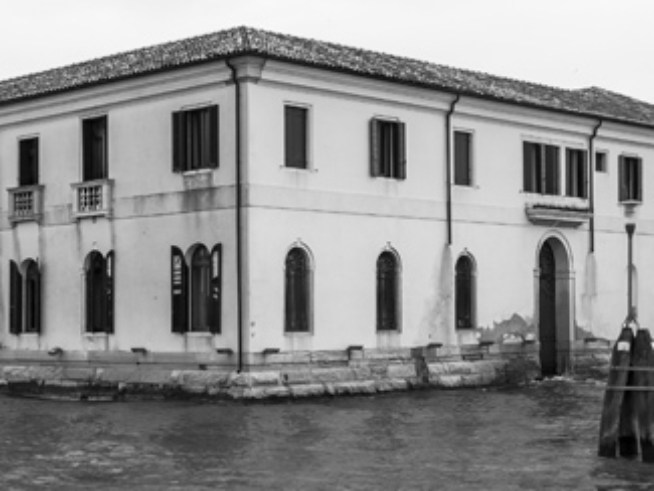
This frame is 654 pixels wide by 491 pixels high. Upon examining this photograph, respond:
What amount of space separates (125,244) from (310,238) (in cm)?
364

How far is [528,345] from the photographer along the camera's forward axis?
32.0 meters

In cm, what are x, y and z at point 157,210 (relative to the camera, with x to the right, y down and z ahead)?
(-311, -64, 2745)

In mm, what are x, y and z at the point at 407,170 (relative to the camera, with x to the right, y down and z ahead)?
(1518, -1452, 28986)

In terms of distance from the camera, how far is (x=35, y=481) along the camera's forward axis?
1625 cm

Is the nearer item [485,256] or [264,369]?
[264,369]

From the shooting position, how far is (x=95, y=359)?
28.6m

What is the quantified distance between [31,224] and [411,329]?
7910mm

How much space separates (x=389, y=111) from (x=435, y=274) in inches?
132

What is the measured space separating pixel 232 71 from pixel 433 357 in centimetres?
726

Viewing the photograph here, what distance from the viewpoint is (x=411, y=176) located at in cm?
2911

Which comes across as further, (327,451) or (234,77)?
(234,77)

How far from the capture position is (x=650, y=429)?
18.0 meters

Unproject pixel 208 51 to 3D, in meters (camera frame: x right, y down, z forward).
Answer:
(-2.19, -3.59, 27.57)

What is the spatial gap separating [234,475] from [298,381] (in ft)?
31.2

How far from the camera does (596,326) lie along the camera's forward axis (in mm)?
33774

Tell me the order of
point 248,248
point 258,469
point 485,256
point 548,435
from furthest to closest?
point 485,256 > point 248,248 > point 548,435 > point 258,469

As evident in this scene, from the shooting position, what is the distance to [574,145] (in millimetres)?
33452

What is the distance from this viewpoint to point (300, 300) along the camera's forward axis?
2687 centimetres

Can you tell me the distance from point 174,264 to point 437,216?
5694 mm

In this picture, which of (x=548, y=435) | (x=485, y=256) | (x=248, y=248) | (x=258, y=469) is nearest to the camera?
(x=258, y=469)

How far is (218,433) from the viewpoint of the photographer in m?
20.9

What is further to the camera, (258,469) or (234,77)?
(234,77)
